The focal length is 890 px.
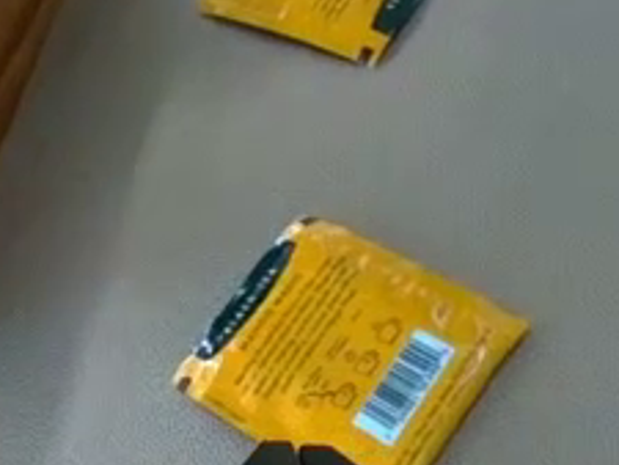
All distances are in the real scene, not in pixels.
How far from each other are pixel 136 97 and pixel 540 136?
141 millimetres

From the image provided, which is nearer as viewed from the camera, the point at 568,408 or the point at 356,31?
the point at 568,408

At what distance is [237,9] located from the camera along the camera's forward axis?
0.33m

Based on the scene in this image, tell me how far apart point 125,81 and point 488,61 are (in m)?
0.13

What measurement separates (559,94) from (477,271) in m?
0.07

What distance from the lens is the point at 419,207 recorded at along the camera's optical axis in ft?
0.90

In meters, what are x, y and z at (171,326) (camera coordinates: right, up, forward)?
(-0.042, -0.029, 0.269)

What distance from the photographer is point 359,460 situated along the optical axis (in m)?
0.23

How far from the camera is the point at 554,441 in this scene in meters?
0.23

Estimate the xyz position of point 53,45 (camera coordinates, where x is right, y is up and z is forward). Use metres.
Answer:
(-0.101, 0.073, 0.352)

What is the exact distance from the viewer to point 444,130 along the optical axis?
0.942 feet

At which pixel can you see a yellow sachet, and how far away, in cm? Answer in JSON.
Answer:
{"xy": [353, 359], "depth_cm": 24.4}

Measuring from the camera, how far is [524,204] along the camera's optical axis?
0.875ft

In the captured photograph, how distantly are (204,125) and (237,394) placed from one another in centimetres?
10.5

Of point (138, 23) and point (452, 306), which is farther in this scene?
point (138, 23)

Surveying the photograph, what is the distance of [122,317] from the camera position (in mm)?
275

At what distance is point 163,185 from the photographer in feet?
0.99

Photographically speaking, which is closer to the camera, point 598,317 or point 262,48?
point 598,317
